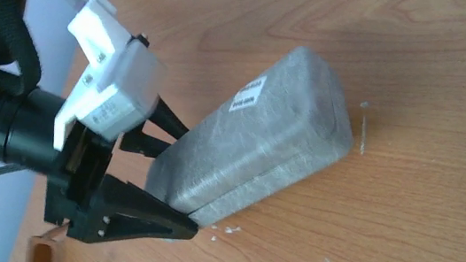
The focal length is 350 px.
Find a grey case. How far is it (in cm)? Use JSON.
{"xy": [282, 130], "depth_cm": 17.8}
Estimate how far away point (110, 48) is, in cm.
18.1
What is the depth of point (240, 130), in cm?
20.4
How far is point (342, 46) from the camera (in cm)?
23.1
